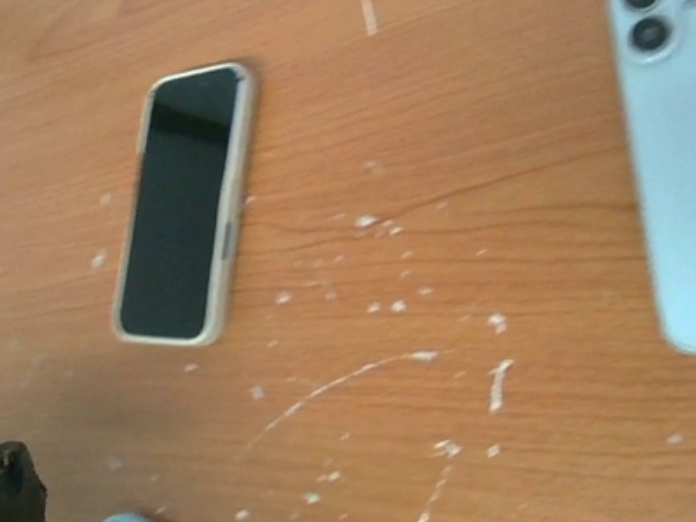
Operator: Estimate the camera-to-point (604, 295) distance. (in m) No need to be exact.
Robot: Its depth is about 0.25 m.
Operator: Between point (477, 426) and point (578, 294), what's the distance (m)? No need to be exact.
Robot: Straight line: 0.06 m.
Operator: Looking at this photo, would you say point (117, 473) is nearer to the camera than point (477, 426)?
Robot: no
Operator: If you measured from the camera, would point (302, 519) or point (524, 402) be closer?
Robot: Point (524, 402) is closer to the camera.
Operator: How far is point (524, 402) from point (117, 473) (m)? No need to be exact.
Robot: Just about 0.23 m.
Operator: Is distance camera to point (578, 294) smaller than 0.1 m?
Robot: no
